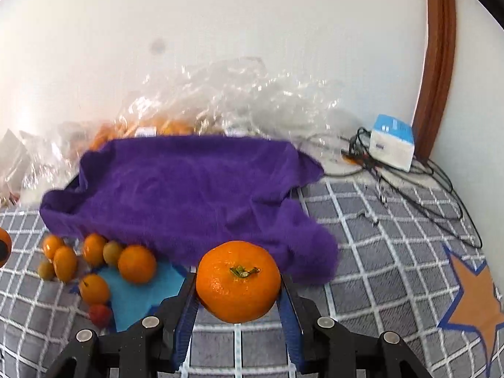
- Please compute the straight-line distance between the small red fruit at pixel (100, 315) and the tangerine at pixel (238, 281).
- 15.7 cm
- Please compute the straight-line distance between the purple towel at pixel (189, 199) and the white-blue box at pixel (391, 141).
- 35.6 cm
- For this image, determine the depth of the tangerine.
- 9.5 cm
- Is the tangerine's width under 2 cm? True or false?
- false
